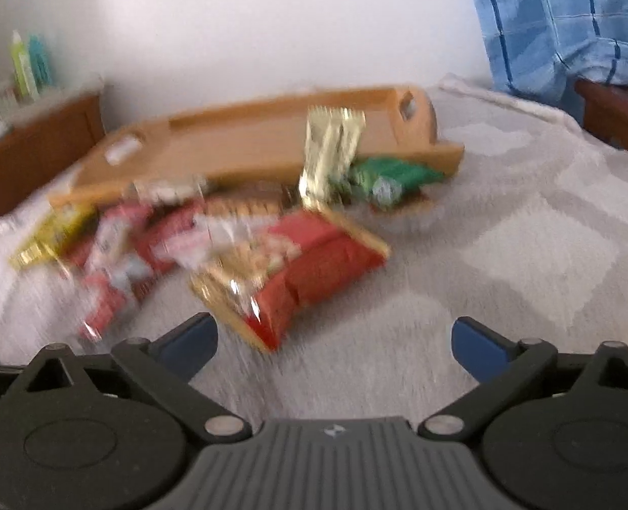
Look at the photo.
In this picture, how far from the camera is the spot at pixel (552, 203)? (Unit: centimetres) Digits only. 22.1
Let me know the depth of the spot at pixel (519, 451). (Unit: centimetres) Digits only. 4.7
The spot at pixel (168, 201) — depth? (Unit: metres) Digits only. 0.254
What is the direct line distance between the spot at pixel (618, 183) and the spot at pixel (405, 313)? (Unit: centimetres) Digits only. 23.4
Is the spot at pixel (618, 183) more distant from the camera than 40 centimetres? No
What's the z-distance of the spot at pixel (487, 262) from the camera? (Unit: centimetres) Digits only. 19.1
